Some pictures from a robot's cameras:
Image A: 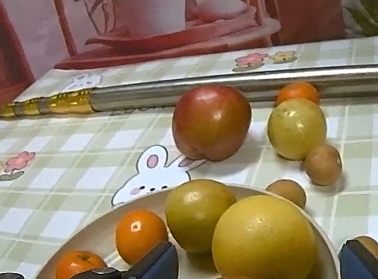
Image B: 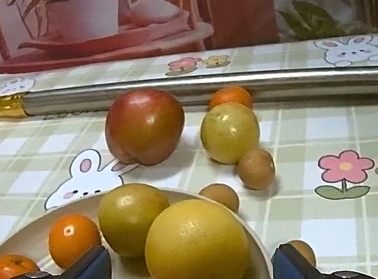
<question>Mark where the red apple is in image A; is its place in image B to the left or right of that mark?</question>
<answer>left</answer>
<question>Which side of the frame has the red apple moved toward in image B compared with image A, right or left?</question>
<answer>left</answer>
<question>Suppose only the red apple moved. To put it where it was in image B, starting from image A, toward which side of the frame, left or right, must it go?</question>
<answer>left</answer>
